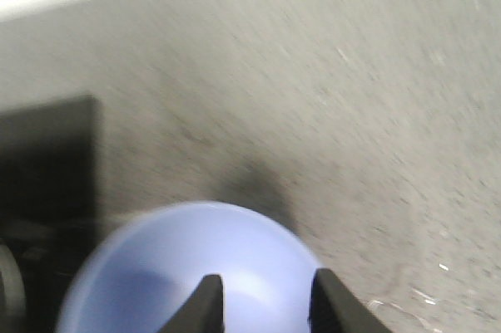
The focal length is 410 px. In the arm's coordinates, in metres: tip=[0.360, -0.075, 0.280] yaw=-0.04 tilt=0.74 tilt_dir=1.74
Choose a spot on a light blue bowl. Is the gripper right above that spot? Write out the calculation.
Light blue bowl: at (137, 278)
Going straight down, the gripper lands at: (317, 324)
Offset right in the picture ~ -0.103 m
Offset up in the picture ~ 0.029 m
Picture right, in the arm's axes = (cos(yaw), sin(yaw)) = (cos(-0.04), sin(-0.04)) = (0.999, -0.040)
Picture up, in the arm's axes = (-sin(yaw), cos(yaw)) = (0.040, 0.999)
Move = offset right * picture right + offset up * picture up = -0.103 * (0.999, -0.040) + 0.029 * (0.040, 0.999) = (-0.102, 0.033) m
Goal = tip + move = (0.360, -0.075) + (-0.102, 0.033) = (0.258, -0.042) m
Length of the move = sqrt((-0.102)**2 + 0.033**2) = 0.107 m
Lined up (within 0.02 m)? 0.107 >= 0.02, so no
